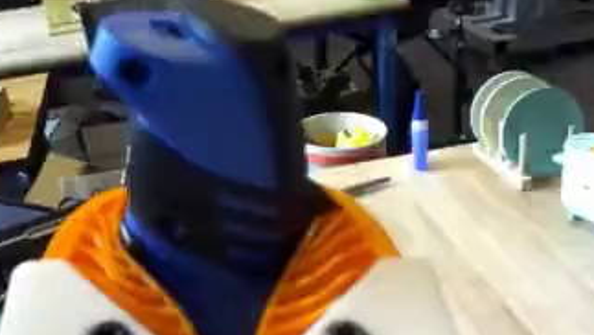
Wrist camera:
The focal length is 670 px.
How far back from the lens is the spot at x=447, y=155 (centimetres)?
approximately 102.0 centimeters

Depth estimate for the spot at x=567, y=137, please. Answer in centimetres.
approximately 91.8 centimeters

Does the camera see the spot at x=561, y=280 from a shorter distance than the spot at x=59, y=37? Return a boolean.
true

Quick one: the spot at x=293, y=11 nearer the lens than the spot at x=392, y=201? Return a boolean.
false

